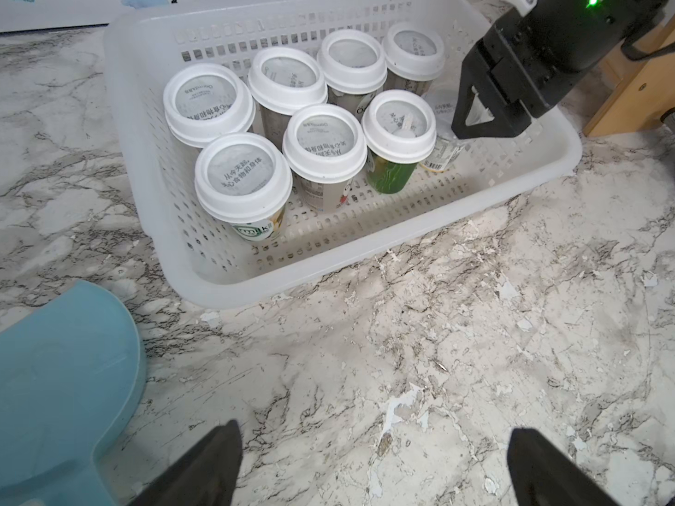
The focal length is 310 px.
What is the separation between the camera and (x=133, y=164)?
221 millimetres

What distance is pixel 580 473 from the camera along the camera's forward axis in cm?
6.5

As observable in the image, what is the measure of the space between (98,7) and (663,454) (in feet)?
2.588

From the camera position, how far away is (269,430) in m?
0.251

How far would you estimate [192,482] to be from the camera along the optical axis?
7.3 centimetres

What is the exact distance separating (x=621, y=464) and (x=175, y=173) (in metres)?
0.444

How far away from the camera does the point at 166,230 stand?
0.204 m

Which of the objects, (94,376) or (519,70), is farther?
(94,376)

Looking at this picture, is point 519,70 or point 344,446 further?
point 344,446

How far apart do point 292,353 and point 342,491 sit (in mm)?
109

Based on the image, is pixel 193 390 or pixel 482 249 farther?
pixel 482 249

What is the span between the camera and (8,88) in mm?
382

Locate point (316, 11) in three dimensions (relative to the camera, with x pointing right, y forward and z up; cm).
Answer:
(-1.8, 32.7, 22.7)

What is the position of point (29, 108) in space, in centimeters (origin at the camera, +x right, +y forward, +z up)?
(-31.8, 37.2, 14.0)

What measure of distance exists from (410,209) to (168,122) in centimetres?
23.4

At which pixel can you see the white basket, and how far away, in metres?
(397, 230), 0.211 metres

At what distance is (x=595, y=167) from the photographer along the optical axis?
39.7cm

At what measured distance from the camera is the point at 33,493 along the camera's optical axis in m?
0.214
